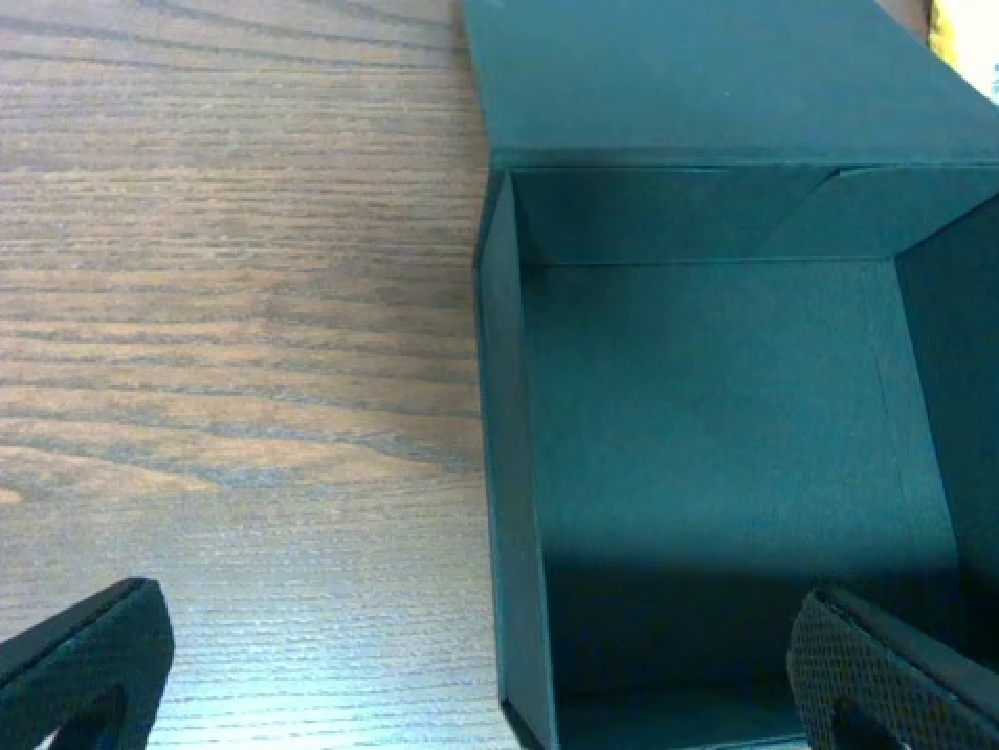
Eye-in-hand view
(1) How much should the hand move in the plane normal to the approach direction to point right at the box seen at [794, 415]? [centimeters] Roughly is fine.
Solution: 14 to the right; 7 down
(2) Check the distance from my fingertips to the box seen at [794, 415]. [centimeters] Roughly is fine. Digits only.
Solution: 24
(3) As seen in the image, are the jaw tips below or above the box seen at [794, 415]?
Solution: below
